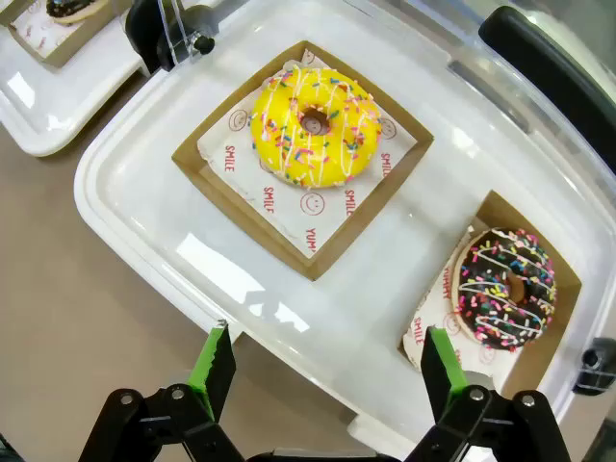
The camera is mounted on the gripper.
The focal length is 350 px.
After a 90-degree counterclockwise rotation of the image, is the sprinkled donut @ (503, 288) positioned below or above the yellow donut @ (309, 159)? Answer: Above
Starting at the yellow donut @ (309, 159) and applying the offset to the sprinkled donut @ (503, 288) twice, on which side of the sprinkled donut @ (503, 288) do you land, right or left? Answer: Right
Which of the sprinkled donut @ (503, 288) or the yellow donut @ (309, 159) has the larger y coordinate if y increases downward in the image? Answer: The sprinkled donut
